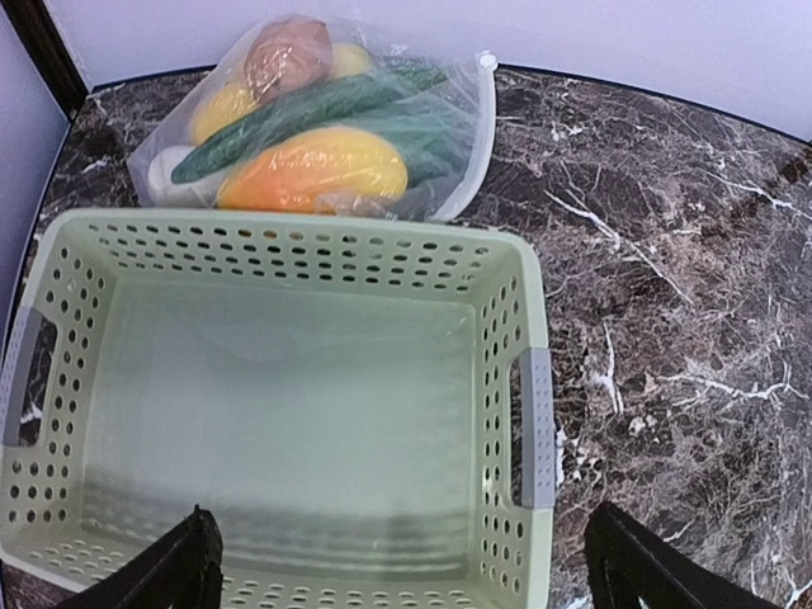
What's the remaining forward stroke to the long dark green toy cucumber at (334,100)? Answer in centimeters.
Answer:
22.8cm or so.
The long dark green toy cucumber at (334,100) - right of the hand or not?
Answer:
no
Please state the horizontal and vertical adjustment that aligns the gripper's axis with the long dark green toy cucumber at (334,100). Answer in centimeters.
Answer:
It's 4.3cm to the left and 10.3cm up in the gripper's frame.
